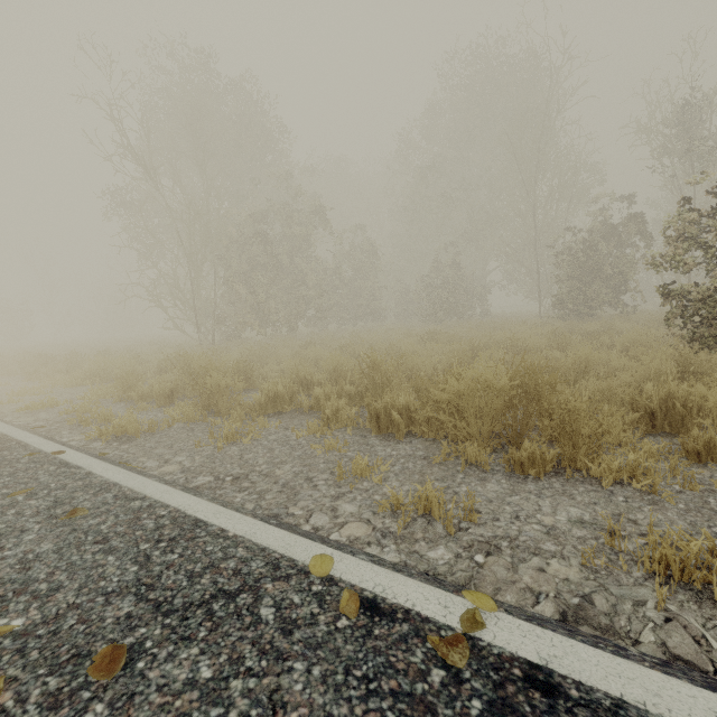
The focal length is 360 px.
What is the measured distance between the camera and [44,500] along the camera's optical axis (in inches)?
94.7

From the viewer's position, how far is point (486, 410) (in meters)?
3.09

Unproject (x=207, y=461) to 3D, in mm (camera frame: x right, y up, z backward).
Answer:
(-1421, -967, -3381)

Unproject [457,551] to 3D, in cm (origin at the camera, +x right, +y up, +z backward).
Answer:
(52, -101, -187)

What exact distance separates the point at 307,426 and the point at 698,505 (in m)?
3.18

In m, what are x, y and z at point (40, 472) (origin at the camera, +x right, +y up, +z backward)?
(-2.59, -0.93, -2.92)

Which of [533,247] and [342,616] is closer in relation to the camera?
[342,616]

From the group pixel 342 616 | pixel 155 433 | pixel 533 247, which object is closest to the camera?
pixel 342 616

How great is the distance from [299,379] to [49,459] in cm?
322

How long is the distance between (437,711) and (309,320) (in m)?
18.1

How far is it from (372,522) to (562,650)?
118 cm

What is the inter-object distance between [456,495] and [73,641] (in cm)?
206

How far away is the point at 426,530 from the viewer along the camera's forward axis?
207 cm

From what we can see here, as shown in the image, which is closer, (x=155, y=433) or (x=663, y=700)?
(x=663, y=700)

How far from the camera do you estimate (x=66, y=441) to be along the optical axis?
411 cm

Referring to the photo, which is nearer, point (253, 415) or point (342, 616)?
point (342, 616)

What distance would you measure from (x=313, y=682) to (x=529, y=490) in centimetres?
191

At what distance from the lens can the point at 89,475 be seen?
2.82 meters

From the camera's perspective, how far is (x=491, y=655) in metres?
1.16

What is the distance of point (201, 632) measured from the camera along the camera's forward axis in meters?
1.29

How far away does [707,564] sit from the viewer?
1542 millimetres

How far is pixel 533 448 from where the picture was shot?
8.78 feet

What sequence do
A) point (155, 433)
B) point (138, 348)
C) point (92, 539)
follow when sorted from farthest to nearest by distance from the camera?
point (138, 348) → point (155, 433) → point (92, 539)
